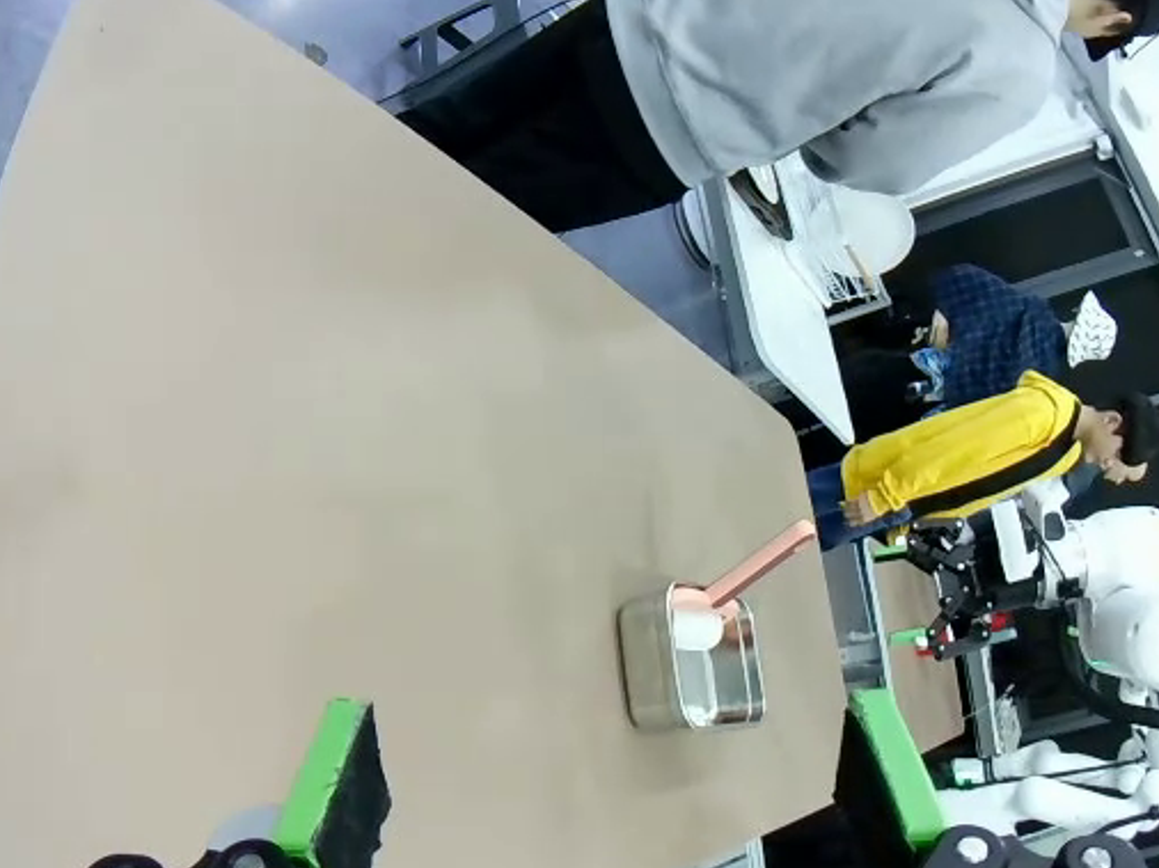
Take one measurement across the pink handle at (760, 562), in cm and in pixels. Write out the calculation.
Real span: about 11.5 cm
Endpoints: (708, 601), (813, 525)
Apparent span = sqrt((813 - 708)^2 + (601 - 525)^2) = 130 px
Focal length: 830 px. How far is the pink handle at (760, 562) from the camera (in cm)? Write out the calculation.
Depth = focal length * real span / apparent span = 830 * 11.5 / 130 = 73.4 cm
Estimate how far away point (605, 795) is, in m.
0.603
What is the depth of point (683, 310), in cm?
322.2
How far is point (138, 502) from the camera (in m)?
0.346
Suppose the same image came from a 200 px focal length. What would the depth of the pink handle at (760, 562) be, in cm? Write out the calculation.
Depth = focal length * real span / apparent span = 200 * 11.5 / 130 = 17.7 cm
